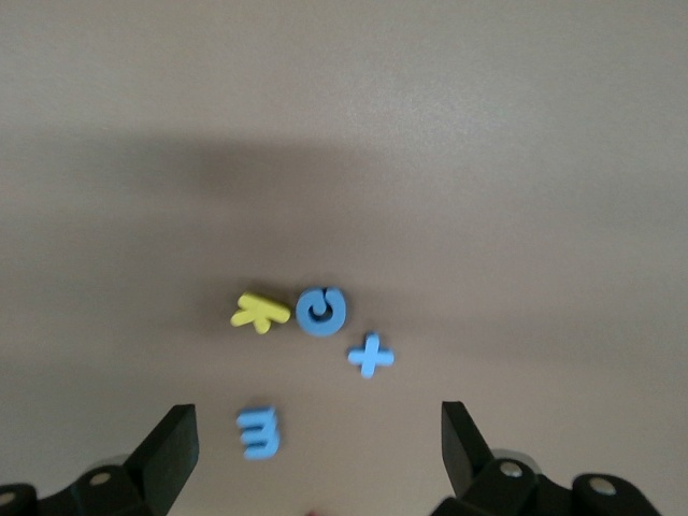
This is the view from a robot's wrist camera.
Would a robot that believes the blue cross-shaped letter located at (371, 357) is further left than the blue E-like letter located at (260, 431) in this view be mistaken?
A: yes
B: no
A
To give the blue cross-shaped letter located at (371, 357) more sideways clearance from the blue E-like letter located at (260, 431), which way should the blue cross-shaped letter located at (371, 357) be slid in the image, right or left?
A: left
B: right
B
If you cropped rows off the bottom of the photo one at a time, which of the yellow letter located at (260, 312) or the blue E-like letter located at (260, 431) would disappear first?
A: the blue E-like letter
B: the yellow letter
A
